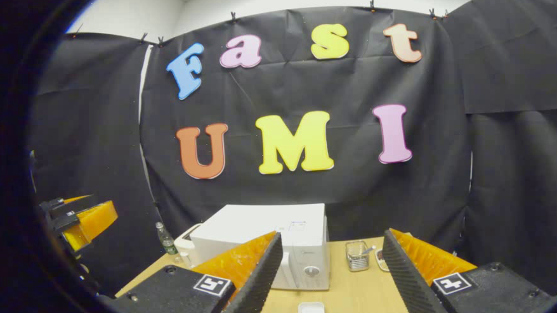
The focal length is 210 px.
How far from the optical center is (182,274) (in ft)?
0.24

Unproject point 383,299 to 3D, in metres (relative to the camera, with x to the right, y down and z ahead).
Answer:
(0.279, 0.502, 0.402)

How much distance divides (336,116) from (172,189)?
106.5cm

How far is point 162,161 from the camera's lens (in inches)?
44.11

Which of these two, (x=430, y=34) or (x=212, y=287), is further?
(x=430, y=34)

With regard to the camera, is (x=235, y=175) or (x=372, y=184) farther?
(x=235, y=175)

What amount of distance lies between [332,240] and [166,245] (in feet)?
2.68

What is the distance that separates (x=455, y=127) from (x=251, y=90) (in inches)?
41.64

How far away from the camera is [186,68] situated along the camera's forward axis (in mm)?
1008

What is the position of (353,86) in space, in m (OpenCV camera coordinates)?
(0.340, -0.382, 0.858)

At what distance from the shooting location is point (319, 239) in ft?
1.60

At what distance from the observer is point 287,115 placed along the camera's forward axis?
37.65 inches

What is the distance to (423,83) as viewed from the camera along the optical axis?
727 mm

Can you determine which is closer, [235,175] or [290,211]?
[290,211]

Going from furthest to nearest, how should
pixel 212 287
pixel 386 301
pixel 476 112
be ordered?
pixel 476 112 > pixel 386 301 > pixel 212 287

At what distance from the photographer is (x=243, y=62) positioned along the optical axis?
3.115 ft

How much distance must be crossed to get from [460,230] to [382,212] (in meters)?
0.55

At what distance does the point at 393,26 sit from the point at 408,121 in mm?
625

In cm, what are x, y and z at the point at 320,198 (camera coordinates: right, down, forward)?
(20.0, 23.5, 94.8)

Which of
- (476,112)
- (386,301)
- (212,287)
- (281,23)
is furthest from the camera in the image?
(281,23)

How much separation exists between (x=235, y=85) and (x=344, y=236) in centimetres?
105.7

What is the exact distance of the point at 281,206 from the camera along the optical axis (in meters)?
0.77

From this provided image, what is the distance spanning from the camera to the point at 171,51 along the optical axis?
1.01 m
